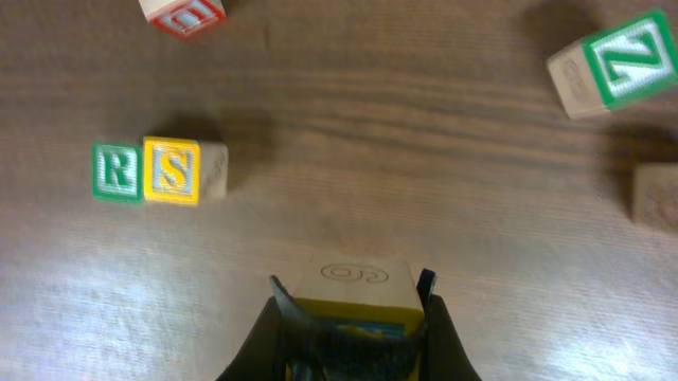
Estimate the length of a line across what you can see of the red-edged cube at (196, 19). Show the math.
Actual span ≈ 3.9 cm
Edge pixels: (147, 19), (224, 19)
Span in the image = 224 - 147 = 77 px
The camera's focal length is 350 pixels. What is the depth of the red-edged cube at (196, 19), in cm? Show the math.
Distance from the camera = focal length * actual span / span in the image = 350 * 3.9 / 77 = 17.7 cm
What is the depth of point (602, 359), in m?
0.179
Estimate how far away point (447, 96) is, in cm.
17.7
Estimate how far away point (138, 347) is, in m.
0.223
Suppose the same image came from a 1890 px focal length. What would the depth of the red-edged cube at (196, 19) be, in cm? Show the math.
Distance from the camera = focal length * actual span / span in the image = 1890 * 3.9 / 77 = 95.7 cm
